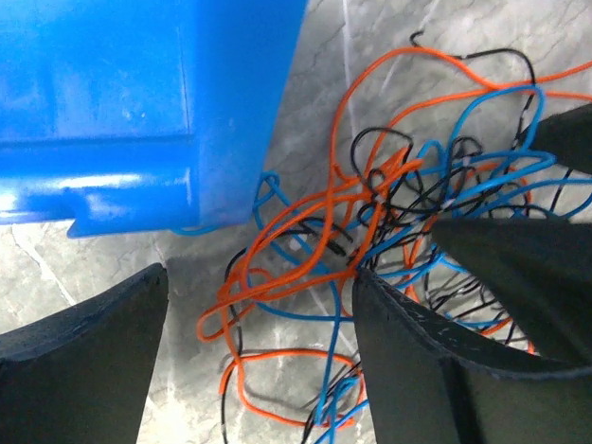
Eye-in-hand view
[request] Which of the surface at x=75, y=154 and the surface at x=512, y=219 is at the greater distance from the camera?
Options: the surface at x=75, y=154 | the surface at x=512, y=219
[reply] the surface at x=512, y=219
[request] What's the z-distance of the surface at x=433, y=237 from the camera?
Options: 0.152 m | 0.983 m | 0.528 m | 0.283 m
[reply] 0.152 m
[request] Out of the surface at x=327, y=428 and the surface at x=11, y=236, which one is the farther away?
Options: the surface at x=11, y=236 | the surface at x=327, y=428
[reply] the surface at x=327, y=428
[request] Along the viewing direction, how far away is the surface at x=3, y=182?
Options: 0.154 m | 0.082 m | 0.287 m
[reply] 0.082 m
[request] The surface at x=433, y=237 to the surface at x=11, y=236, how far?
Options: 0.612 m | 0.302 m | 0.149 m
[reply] 0.149 m
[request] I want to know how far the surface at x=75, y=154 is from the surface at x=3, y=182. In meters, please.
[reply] 0.015 m
